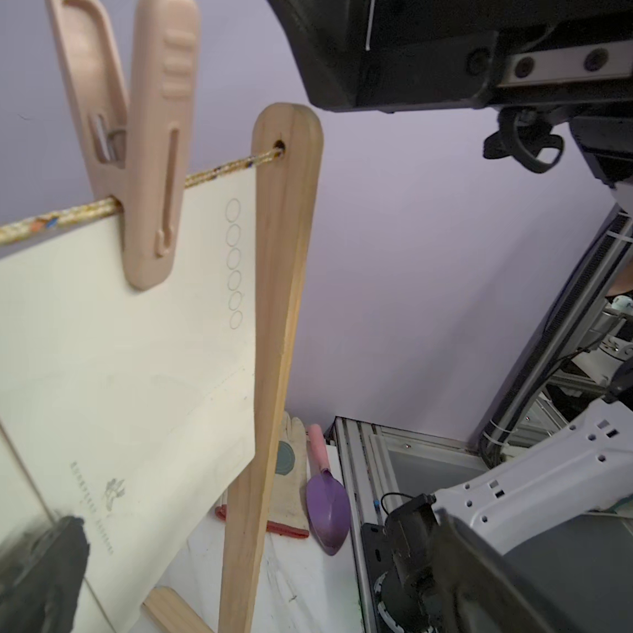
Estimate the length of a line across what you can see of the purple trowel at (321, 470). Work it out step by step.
Real size ≈ 19.7 cm
Edges: (313, 424), (336, 551)
Apparent size = √((336 − 313)² + (551 − 424)²) = 129 px
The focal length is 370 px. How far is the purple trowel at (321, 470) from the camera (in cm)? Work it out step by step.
Depth = focal length × real size ÷ apparent size = 370 × 19.7 ÷ 129 = 56.5 cm
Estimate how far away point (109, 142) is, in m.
0.090
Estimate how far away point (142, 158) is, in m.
0.082
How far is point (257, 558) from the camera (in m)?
0.263
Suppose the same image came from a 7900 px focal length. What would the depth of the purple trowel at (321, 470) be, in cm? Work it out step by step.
Depth = focal length × real size ÷ apparent size = 7900 × 19.7 ÷ 129 = 1206.4 cm
